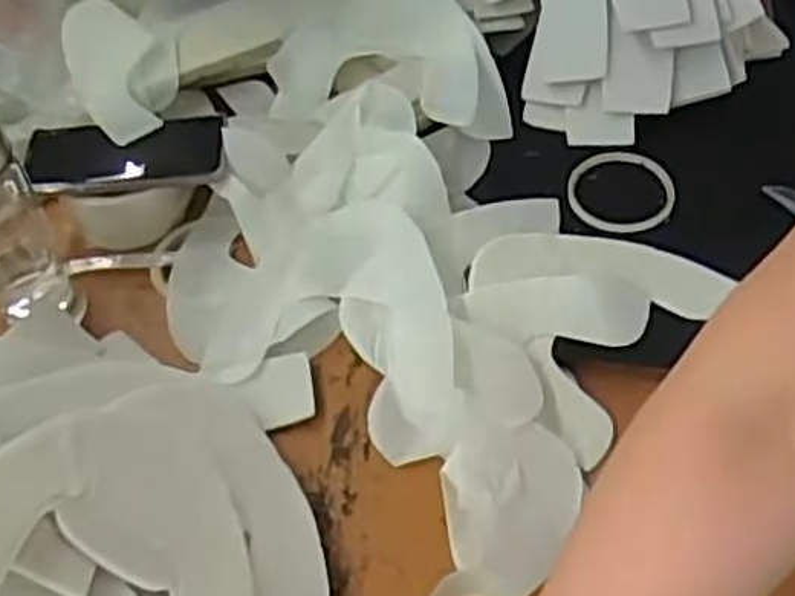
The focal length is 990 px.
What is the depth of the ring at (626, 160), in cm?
80.4
